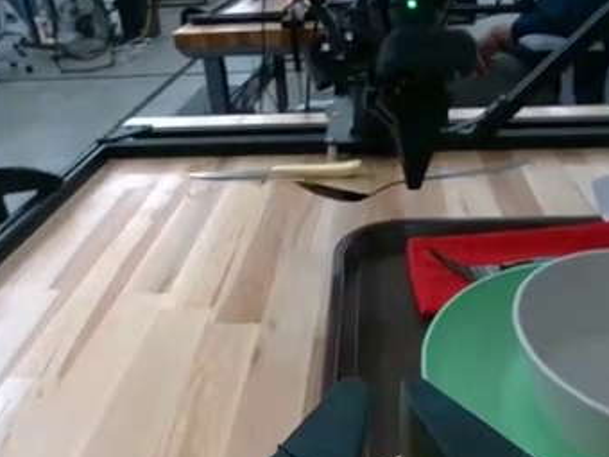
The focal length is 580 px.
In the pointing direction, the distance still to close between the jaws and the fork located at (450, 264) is 39.7 cm.
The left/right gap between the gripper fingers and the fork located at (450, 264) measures 8.8 cm right.
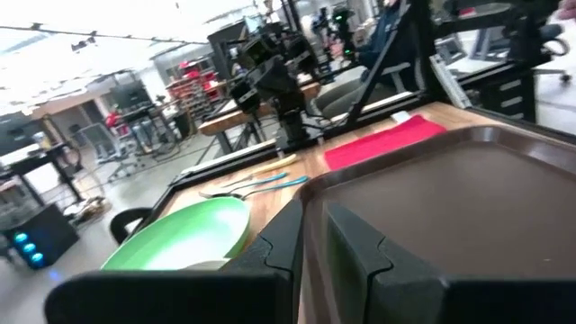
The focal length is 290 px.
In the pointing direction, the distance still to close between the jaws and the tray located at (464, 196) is 24.3 cm.
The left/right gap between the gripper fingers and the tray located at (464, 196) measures 21.6 cm right.
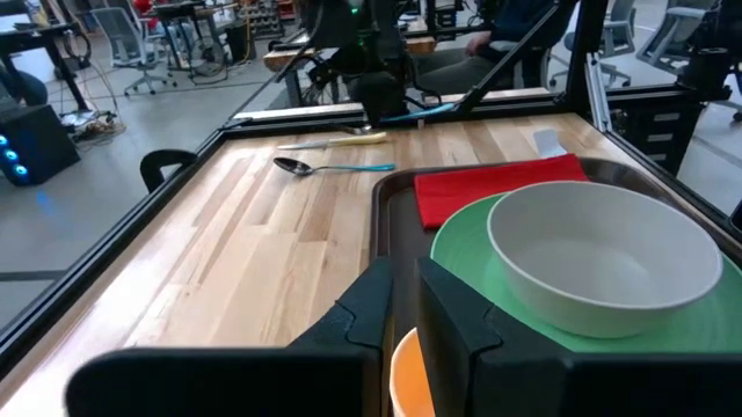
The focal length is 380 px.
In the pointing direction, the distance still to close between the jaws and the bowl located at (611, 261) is 23.3 cm.
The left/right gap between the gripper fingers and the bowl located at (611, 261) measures 22.4 cm right.
